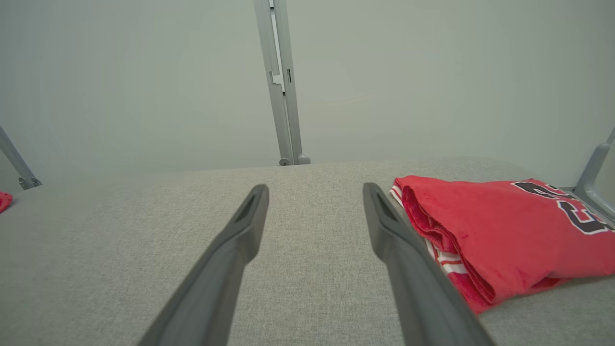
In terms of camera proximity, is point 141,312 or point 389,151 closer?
point 141,312

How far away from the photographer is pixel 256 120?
0.61 meters

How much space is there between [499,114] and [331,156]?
0.42 metres

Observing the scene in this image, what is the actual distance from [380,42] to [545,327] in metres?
0.53

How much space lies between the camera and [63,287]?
0.23 metres

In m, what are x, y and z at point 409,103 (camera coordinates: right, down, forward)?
(0.244, -0.164, 0.561)

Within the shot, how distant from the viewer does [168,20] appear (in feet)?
1.71

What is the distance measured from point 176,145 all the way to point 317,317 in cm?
63.7

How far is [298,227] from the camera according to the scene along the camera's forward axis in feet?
0.93

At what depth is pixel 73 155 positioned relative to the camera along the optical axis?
727 mm

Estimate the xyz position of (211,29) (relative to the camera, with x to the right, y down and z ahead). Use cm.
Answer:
(-21.2, -31.9, 52.2)

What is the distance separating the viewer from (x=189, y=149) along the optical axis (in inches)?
26.34

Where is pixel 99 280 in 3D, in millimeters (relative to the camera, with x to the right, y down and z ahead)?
(-216, 114, 238)

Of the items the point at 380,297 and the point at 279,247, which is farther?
the point at 279,247

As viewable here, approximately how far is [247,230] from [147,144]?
2.456 feet

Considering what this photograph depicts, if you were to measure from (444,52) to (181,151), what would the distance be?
70.9 cm

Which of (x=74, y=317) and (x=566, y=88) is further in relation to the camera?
(x=566, y=88)

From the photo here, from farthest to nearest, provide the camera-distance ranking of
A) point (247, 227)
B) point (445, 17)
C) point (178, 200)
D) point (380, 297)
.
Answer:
point (445, 17)
point (178, 200)
point (380, 297)
point (247, 227)

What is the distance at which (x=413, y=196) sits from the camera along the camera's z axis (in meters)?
0.27

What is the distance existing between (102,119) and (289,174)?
24.64 inches

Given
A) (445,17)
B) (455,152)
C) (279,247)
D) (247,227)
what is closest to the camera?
(247,227)

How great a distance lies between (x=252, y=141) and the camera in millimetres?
638

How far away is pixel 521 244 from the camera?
0.20 m
